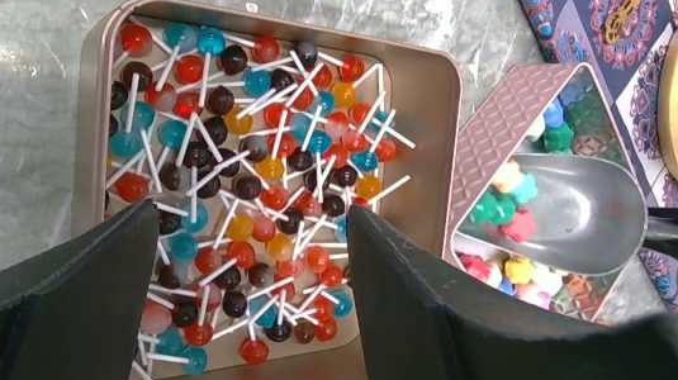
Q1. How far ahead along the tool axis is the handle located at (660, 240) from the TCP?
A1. 9.7 centimeters

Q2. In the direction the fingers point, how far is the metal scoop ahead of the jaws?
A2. 10.9 centimeters

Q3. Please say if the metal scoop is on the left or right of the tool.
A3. right

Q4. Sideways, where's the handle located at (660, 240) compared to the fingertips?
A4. 28.1 centimeters right

